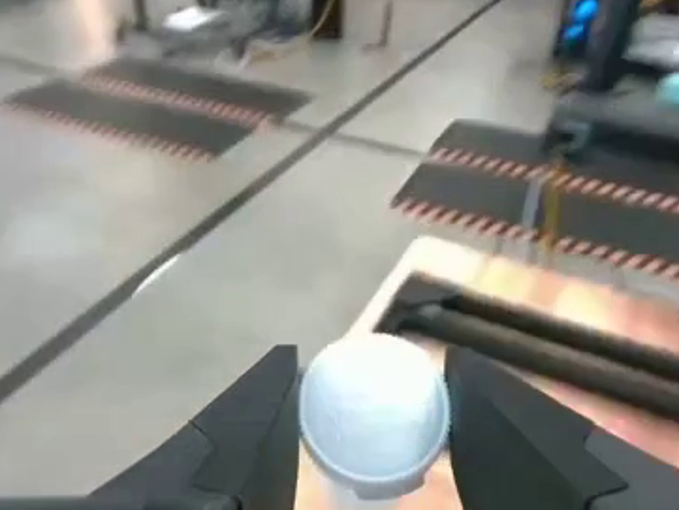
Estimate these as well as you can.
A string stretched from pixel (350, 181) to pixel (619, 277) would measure 115 centimetres.
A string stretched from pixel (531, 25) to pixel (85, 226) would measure 400 centimetres.
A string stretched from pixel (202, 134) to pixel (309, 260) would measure 117 centimetres.
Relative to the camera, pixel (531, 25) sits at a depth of 492 centimetres.
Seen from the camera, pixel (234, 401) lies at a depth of 8 centimetres.
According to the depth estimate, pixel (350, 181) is 268 centimetres from the camera.
